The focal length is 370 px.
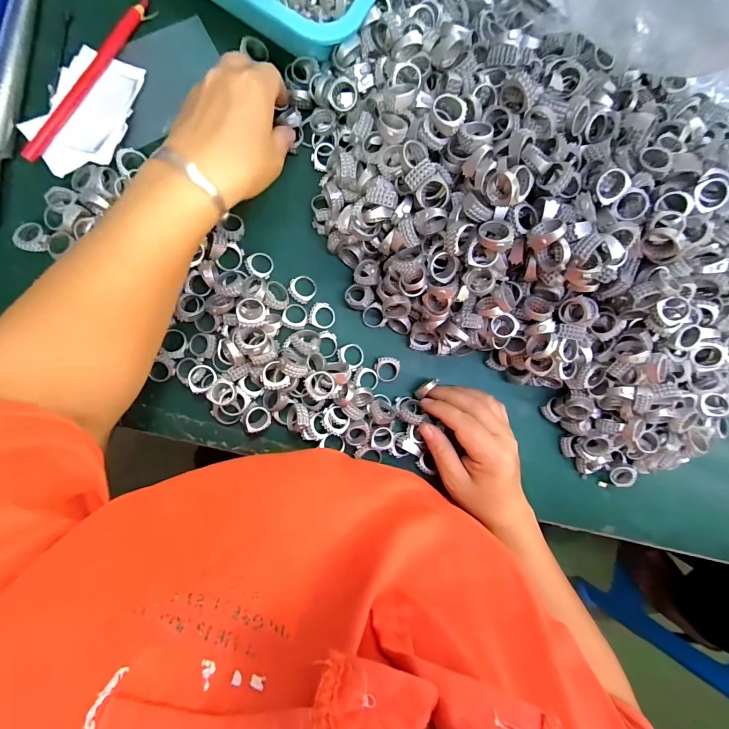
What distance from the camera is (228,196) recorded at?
0.242 meters

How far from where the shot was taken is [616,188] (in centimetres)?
26.6

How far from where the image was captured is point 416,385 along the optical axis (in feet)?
1.191

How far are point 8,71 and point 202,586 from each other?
1.337 ft

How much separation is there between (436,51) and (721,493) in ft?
1.692

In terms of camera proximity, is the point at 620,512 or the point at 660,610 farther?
the point at 660,610

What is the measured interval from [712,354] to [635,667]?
1.114 m

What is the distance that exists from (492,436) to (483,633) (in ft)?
0.472

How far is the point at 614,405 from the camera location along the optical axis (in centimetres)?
33.9

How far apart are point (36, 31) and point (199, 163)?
0.233 m

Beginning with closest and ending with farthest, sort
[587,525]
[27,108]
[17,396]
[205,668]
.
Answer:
[205,668]
[17,396]
[27,108]
[587,525]

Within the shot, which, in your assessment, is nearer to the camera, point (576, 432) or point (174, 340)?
point (174, 340)

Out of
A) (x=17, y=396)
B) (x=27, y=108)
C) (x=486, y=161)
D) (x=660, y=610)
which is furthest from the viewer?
(x=660, y=610)

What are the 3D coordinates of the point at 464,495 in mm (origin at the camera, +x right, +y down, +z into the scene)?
(85, 111, 314)

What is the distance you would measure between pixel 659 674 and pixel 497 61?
1.336m

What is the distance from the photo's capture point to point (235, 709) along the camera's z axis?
0.401 ft

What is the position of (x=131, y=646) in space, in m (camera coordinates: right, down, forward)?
(-0.076, 0.092, 0.120)

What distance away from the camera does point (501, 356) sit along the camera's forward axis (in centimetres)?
34.4

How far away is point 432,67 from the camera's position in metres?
0.278

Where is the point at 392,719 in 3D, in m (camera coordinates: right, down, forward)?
(0.010, 0.125, 0.129)

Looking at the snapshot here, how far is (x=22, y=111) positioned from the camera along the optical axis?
30.0 centimetres

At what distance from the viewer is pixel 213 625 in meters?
0.137
